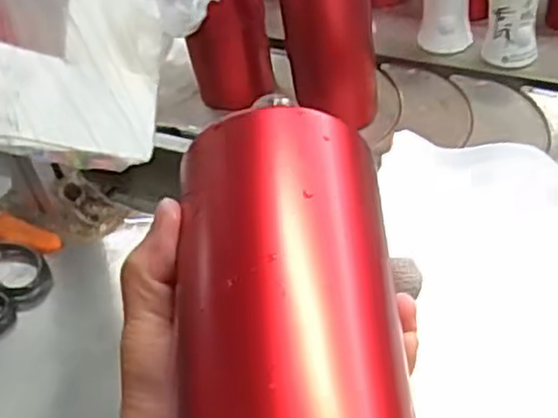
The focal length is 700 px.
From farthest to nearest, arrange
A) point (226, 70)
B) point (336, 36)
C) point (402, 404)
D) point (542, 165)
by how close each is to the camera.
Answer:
point (226, 70) → point (336, 36) → point (542, 165) → point (402, 404)

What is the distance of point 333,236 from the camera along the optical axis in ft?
0.875

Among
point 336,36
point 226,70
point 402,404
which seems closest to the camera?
point 402,404

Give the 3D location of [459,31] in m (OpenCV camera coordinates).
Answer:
(0.197, -0.193, 0.773)

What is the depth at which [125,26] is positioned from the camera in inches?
24.42

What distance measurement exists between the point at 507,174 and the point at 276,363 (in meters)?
0.385

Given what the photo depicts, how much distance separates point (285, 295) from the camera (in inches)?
9.78

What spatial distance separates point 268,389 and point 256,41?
579 millimetres

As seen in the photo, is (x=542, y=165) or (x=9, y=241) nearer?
(x=542, y=165)

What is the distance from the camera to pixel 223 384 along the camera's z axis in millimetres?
225

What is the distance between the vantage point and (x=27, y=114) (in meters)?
0.578

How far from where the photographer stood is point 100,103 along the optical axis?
610mm

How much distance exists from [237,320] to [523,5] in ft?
1.954

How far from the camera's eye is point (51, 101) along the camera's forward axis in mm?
585

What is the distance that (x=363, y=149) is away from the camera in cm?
29.9

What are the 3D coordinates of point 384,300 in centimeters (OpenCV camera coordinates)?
(3.9, 3.4, 25.8)

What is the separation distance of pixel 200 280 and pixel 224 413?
0.054 meters

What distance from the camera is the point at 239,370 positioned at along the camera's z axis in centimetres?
22.9

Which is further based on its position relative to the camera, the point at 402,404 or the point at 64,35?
the point at 64,35

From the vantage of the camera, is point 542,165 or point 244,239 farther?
point 542,165

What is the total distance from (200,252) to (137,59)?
406mm

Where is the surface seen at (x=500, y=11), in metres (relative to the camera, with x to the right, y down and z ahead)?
(0.228, -0.202, 0.725)
